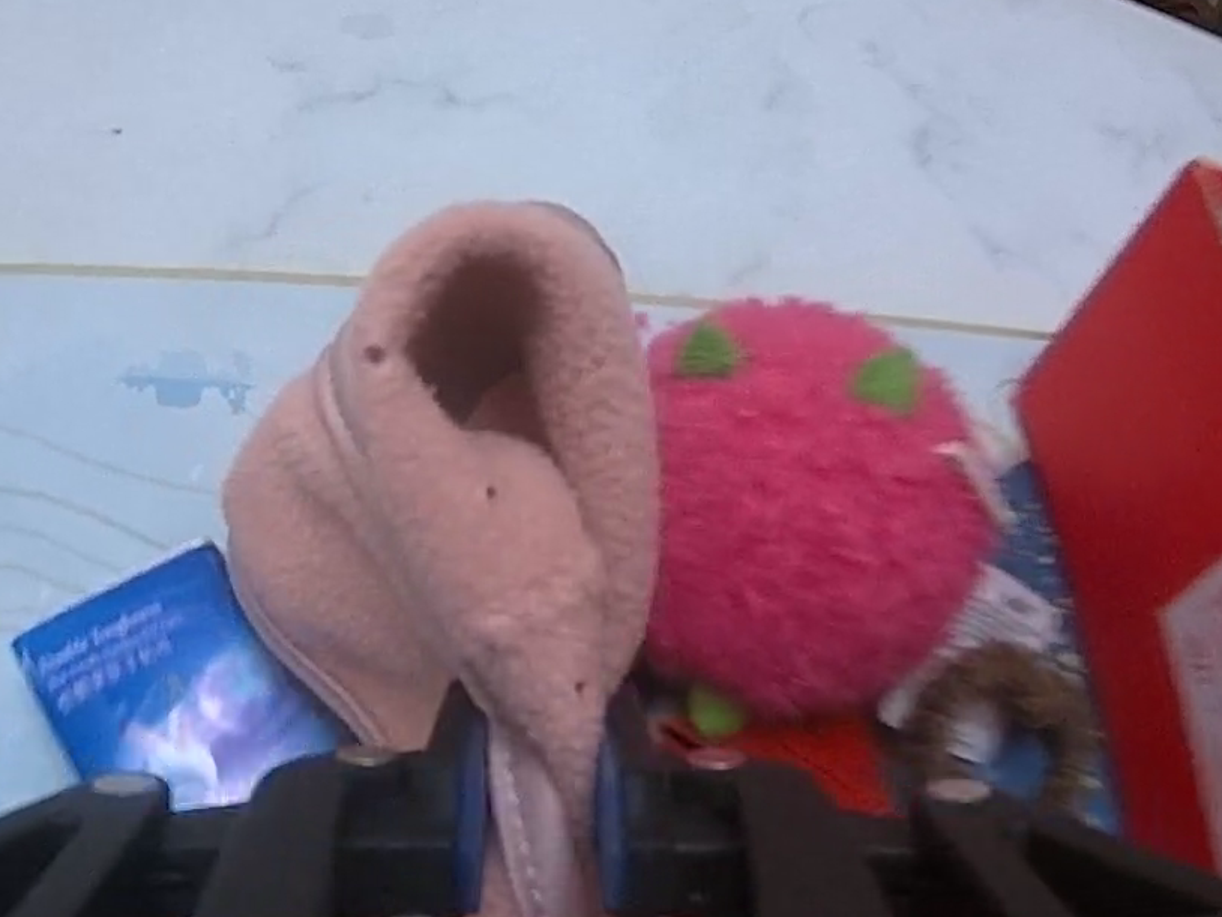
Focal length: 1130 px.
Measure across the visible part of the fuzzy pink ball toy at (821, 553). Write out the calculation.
Physical size ≈ 8.7 cm
Endpoints: (820, 716), (824, 306)
Size in pixels = sqrt((824 - 820)^2 + (716 - 306)^2) = 410 px
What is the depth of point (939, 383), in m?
0.228
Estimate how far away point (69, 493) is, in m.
0.256
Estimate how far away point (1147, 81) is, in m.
0.493
